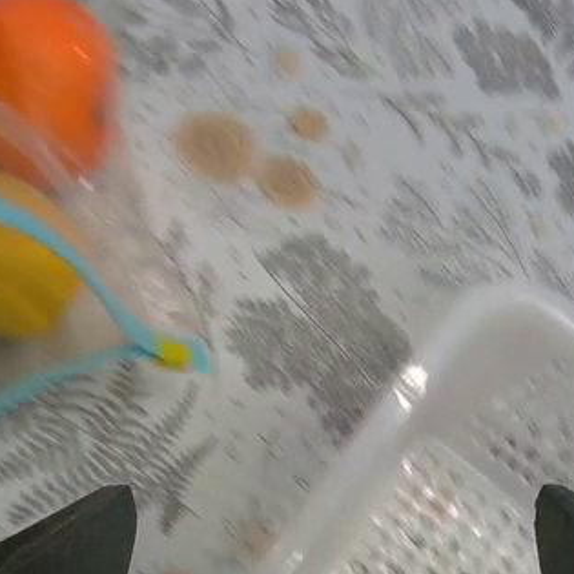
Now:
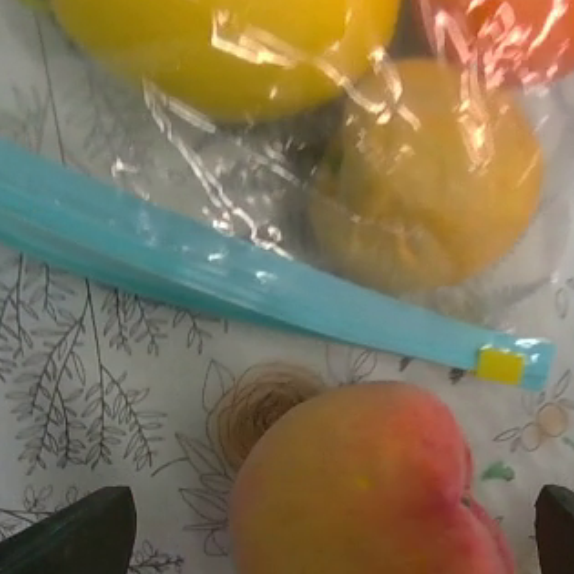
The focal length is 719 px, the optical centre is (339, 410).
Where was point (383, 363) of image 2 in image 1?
hidden
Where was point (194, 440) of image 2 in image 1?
out of view
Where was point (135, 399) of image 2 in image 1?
out of view
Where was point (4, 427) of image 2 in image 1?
out of view
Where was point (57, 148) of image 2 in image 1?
out of view
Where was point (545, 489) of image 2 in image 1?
on the gripper
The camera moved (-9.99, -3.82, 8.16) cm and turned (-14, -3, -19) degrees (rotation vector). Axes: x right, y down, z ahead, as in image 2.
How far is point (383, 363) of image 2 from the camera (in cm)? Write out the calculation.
Match in image 1: hidden, so can't triangulate
Depth by eye ≈ 23.4 cm
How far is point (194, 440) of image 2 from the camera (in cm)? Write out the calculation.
Match in image 1: out of view, so can't triangulate
Depth by eye ≈ 22.1 cm
